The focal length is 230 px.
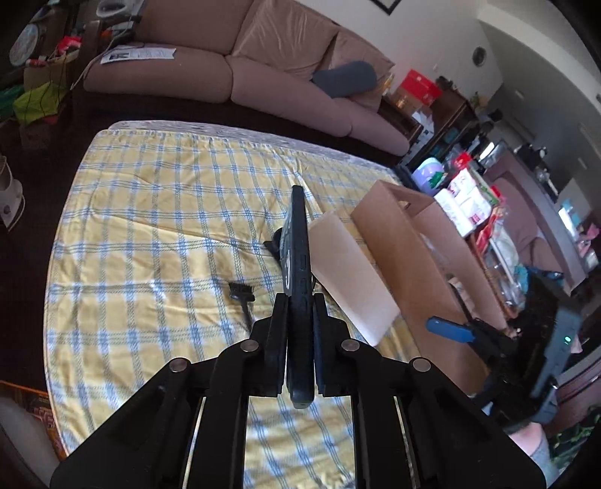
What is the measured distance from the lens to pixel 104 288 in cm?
15.0

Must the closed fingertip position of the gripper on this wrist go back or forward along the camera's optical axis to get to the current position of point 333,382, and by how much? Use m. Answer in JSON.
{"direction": "back", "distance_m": 0.067}

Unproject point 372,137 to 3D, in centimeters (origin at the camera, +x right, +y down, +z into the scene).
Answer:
(42.1, -59.5, 118.0)

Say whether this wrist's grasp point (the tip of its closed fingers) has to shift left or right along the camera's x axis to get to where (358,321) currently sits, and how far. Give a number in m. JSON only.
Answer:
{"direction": "right", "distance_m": 0.066}

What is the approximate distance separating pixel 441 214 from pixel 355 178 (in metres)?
0.218

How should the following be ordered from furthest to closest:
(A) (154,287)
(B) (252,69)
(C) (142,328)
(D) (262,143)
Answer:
(B) (252,69), (D) (262,143), (A) (154,287), (C) (142,328)

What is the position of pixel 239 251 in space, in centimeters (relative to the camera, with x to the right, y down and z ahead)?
(-6.4, 1.0, 24.5)

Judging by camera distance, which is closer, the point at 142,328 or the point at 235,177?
the point at 142,328

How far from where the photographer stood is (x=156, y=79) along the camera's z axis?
1.716ft

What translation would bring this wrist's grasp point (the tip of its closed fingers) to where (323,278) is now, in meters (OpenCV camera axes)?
(0.026, 0.001, 0.097)

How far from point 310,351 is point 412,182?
2.425ft

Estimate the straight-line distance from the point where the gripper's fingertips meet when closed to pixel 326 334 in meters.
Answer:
0.046

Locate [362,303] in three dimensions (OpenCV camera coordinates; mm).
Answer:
(71, 67, 244)

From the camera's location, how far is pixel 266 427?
0.491ft

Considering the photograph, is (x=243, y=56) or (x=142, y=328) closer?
(x=142, y=328)

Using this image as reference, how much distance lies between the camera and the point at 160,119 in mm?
656

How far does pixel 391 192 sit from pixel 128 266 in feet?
1.185

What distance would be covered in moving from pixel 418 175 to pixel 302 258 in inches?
31.08

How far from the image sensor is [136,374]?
128 mm

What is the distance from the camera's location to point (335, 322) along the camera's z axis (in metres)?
0.094

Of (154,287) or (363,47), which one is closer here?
(154,287)

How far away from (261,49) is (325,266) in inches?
50.07

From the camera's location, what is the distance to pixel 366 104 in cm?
139.7

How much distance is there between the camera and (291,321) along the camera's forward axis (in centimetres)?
10.2

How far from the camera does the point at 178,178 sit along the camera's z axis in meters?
0.265

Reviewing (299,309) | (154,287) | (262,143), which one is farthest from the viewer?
(262,143)

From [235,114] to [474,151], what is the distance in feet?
10.343
